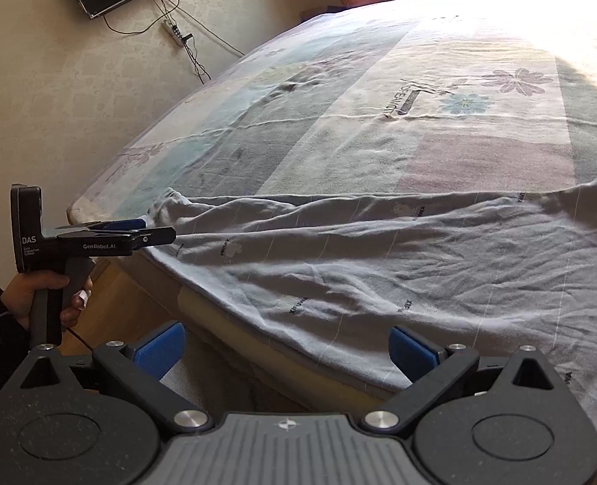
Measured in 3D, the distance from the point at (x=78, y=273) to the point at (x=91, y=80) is 1.59 metres.
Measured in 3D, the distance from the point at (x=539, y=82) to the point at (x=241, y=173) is 0.46 metres.
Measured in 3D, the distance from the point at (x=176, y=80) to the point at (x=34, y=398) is 2.02 metres.
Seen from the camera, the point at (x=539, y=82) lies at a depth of 0.32 metres.
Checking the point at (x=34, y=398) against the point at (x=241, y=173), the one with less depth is the point at (x=34, y=398).
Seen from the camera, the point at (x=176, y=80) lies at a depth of 1.66 metres.
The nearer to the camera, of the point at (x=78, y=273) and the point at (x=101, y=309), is the point at (x=78, y=273).
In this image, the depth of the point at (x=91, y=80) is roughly 1.29 metres.
